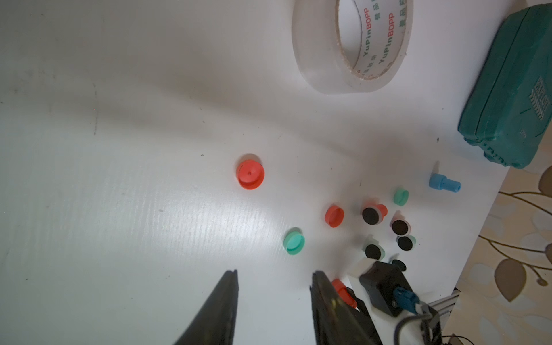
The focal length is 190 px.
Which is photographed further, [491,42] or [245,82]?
[491,42]

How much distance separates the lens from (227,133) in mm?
167

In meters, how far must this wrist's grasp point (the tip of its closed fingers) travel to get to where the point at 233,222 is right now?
0.105

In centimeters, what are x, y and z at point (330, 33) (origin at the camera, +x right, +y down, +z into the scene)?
(4.0, -9.4, 13.9)

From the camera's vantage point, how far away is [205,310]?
2.71 inches

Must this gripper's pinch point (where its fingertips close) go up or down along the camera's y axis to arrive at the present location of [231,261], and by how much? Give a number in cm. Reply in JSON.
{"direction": "down", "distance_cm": 3.8}

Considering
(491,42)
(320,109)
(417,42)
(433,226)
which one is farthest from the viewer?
(433,226)

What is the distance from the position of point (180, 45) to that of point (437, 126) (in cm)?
37.4

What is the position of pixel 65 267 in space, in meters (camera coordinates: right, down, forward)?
(-0.154, 0.066, 0.141)

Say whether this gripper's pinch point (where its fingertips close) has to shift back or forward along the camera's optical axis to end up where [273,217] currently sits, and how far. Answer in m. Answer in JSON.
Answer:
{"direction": "forward", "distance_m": 0.117}

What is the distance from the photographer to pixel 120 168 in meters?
0.140

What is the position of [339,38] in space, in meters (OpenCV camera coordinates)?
(0.047, -0.091, 0.141)

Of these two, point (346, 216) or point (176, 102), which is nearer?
point (176, 102)

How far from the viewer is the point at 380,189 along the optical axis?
28.7 centimetres

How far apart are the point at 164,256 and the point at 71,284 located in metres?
0.062

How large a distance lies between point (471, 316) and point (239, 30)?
95.1 centimetres

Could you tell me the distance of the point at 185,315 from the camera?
0.195 meters

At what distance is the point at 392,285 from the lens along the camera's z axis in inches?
7.61

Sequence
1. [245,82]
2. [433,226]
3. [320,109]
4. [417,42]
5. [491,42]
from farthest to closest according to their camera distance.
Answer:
[433,226] → [491,42] → [417,42] → [320,109] → [245,82]

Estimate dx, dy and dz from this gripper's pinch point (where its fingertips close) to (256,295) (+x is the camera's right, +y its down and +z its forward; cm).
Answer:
(-2.3, 8.9, 13.6)

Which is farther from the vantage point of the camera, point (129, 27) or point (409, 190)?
point (409, 190)

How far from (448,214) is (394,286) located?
34.5 cm

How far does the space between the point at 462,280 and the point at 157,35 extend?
3.137 feet

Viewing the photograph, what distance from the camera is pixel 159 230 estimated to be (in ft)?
0.533

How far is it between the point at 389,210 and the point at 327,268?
13.7 cm

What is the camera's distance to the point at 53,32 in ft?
0.361

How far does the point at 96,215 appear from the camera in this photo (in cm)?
14.1
